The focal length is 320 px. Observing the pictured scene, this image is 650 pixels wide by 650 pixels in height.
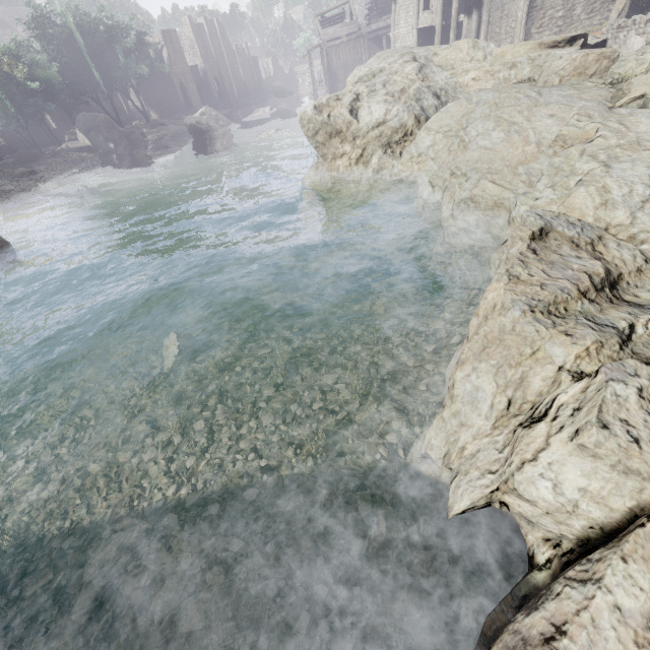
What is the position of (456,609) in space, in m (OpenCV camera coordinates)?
(0.97, 2.11, 2.41)

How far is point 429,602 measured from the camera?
2486 mm

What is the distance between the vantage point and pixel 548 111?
6.05 meters

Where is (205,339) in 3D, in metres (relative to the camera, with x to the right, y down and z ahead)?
(-2.30, 0.28, 6.26)

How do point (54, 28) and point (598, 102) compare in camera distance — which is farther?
point (54, 28)

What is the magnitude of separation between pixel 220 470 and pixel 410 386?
2.57m

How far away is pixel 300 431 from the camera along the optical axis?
3832mm

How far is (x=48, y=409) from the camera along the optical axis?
17.7 ft

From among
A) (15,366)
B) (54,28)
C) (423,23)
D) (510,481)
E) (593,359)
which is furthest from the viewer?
(54,28)

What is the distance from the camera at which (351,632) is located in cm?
247

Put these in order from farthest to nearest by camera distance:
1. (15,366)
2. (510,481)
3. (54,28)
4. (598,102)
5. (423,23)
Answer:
(54,28) → (423,23) → (15,366) → (598,102) → (510,481)

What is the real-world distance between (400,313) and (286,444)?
3167mm

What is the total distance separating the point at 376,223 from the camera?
30.4 ft

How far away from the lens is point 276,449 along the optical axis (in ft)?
13.0

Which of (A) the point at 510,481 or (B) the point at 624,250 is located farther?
(B) the point at 624,250

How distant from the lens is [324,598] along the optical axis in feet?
8.77

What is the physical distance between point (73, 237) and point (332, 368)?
15.2 metres

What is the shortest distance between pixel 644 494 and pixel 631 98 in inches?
298

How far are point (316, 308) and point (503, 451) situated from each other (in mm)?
4957

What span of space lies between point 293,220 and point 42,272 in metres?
8.44

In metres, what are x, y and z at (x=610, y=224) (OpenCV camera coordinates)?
(3.20, -1.12, 3.64)

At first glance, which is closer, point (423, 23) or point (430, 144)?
point (430, 144)

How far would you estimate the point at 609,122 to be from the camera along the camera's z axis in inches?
200
